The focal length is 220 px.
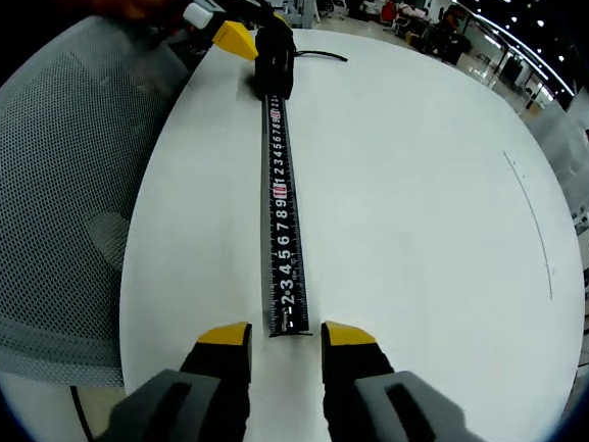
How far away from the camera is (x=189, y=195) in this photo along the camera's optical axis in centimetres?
16.8

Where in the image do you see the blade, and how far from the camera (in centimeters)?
(281, 205), 15.6 centimeters

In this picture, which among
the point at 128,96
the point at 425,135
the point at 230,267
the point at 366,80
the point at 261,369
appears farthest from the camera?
the point at 366,80

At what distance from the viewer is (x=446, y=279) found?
0.493 feet

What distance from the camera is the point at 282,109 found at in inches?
8.22

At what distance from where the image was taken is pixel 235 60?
289 mm

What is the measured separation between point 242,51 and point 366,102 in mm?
173

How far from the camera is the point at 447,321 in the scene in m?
0.13

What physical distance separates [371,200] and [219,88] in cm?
24.4

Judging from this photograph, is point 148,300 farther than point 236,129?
No

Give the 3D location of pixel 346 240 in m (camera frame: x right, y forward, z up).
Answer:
(0.040, 0.160, -0.015)

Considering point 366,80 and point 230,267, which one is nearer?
point 230,267

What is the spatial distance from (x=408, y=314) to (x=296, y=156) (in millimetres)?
166

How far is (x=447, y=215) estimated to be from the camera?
0.583 feet

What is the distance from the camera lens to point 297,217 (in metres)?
0.16

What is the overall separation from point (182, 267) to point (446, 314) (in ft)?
0.71

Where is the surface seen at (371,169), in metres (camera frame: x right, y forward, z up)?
(0.073, 0.192, 0.048)

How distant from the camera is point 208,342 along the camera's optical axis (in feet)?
0.25
